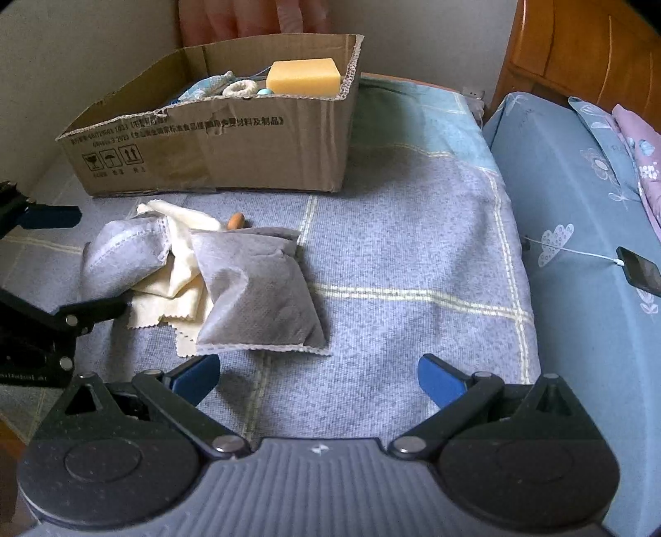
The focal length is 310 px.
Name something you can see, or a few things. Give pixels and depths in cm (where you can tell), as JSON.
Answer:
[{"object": "blue sheet", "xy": [578, 231], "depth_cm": 42.7}, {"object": "white ring", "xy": [242, 87]}, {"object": "cardboard box", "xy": [256, 140], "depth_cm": 18.2}, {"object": "yellow sponge", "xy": [303, 76], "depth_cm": 24.0}, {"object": "cable", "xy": [585, 253]}, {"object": "cream cloth", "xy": [181, 284], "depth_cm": 16.6}]

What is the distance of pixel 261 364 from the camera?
0.511ft

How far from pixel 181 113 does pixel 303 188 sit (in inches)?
4.11

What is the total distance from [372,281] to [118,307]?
0.16 m

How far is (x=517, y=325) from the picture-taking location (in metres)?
0.16

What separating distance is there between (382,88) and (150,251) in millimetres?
332

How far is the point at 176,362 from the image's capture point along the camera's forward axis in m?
0.16

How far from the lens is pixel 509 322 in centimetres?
16.5

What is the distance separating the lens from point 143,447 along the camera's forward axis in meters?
0.05

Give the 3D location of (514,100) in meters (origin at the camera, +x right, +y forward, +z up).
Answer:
(0.576, 0.663, 0.548)

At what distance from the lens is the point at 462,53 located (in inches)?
30.37

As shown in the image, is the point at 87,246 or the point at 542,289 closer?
the point at 87,246

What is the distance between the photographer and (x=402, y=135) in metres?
0.27

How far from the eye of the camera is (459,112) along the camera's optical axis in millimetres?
313

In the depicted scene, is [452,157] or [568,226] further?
[568,226]

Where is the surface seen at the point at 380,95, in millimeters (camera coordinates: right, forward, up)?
(70, 316, 227)

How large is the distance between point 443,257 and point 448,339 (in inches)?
2.18

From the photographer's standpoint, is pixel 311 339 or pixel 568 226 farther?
pixel 568 226
